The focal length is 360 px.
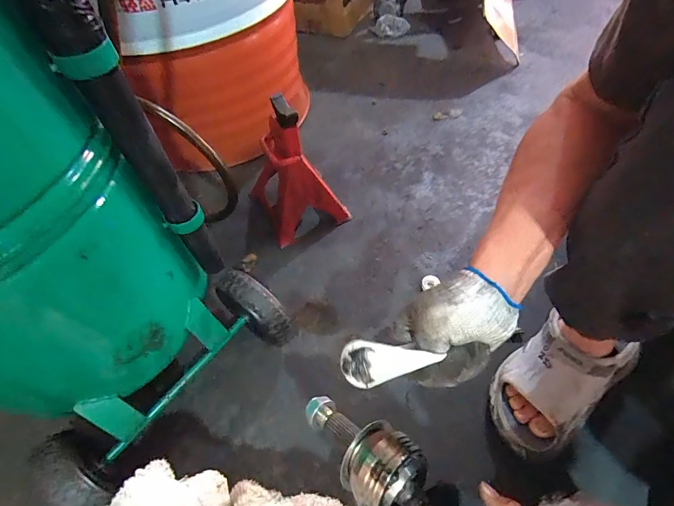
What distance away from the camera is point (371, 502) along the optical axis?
0.304 metres

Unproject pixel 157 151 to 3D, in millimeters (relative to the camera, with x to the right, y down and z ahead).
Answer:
(-202, -114, 396)

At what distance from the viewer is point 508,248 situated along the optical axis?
1.118 feet

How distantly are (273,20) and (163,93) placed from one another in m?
0.293

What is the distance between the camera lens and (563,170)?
344 mm

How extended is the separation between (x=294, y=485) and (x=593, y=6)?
73.03 inches

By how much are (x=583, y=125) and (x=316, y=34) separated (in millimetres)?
1218

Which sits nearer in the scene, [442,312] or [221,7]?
[442,312]

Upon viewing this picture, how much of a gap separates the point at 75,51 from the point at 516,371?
25.87 inches

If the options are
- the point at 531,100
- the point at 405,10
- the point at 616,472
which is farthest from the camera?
the point at 405,10

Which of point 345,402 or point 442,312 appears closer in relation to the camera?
point 442,312

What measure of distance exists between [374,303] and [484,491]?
1.334ft

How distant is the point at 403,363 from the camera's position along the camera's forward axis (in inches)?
11.53

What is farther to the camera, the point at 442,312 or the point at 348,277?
the point at 348,277

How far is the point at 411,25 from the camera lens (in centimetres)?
136.1

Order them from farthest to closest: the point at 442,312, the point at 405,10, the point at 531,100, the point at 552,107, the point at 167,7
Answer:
the point at 405,10 > the point at 531,100 > the point at 167,7 > the point at 552,107 > the point at 442,312

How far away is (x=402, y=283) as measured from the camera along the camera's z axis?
709 mm

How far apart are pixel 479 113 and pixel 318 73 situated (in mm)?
540

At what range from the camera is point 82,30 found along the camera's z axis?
10.56 inches

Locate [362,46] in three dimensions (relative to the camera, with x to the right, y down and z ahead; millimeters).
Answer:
(91, -755, 1315)

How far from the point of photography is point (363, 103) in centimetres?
109.3

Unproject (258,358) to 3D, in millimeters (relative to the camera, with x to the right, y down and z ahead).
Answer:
(-144, 193, 645)

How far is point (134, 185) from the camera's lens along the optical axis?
1.307 ft
